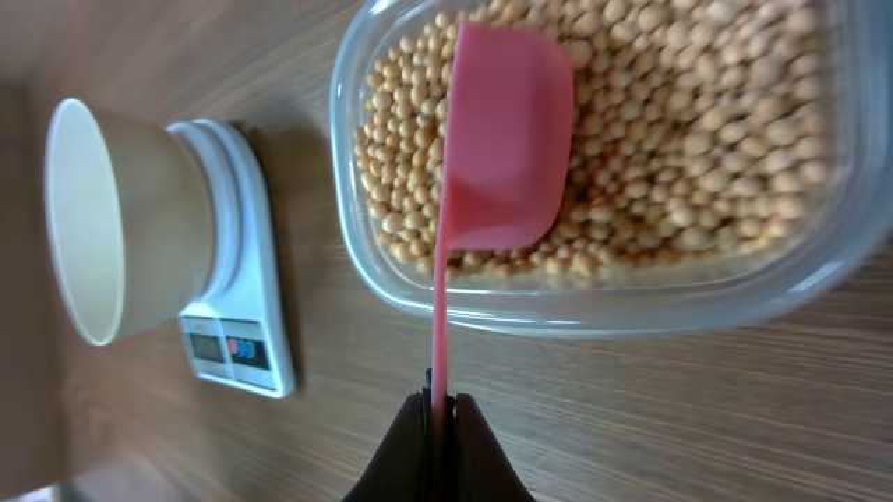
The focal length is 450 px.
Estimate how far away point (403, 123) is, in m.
0.172
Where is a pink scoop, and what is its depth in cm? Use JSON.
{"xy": [509, 116], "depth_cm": 12.0}
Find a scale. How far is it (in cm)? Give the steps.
Location: (230, 320)
Edges: (202, 118), (242, 387)
Size in the image = sqrt((242 - 202)^2 + (387 - 118)^2) = 272 px
Real size ≈ 21.5 cm
Depth = focal length * real size / size in the image = 450 * 21.5 / 272 = 35.6 cm
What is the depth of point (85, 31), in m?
0.583
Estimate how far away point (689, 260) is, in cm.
12.7
